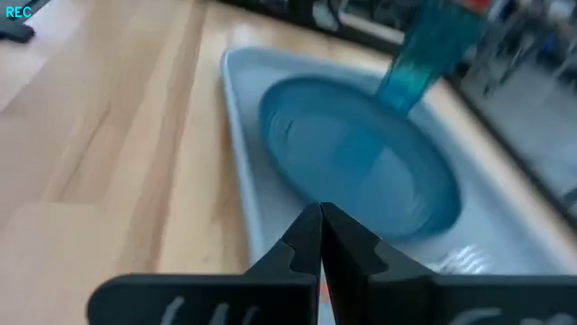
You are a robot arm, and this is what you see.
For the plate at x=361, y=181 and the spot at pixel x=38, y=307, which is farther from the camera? the plate at x=361, y=181
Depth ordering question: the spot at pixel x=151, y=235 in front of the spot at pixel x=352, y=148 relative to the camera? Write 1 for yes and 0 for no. 1
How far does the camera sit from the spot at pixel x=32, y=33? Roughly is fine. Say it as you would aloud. twelve inches
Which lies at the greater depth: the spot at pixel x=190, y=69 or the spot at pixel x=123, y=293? the spot at pixel x=190, y=69
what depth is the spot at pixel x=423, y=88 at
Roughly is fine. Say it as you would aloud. seventeen inches
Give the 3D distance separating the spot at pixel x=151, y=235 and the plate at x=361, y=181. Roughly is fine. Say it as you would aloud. eight inches
